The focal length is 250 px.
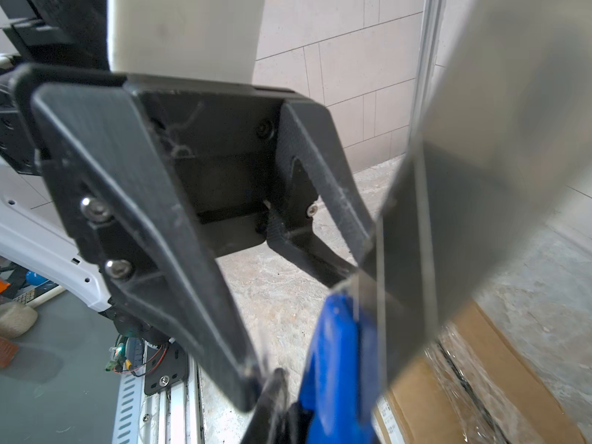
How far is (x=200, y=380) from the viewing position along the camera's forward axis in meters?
0.41

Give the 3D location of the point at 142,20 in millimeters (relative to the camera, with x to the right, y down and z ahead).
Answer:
(-46, -56, 81)

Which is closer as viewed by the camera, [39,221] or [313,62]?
[39,221]

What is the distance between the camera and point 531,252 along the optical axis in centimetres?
45.8

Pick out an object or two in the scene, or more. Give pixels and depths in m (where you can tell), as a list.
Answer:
- blue knife (336, 365)
- taped box (507, 369): 0.208 m
- blade (500, 134)

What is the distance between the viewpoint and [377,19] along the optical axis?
599mm

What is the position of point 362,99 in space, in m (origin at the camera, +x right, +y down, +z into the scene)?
(0.182, -0.309, 0.695)

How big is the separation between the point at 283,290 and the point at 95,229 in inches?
17.42

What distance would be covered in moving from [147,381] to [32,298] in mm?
421

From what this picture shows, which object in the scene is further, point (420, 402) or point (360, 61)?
point (360, 61)

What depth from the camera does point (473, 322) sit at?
24.0cm

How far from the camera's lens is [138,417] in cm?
38.5

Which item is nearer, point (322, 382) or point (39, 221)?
point (322, 382)

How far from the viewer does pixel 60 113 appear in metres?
0.06

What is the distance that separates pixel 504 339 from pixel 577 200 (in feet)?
1.38

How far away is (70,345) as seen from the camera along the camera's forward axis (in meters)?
0.50

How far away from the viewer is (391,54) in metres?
0.65

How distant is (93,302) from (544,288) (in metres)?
0.70
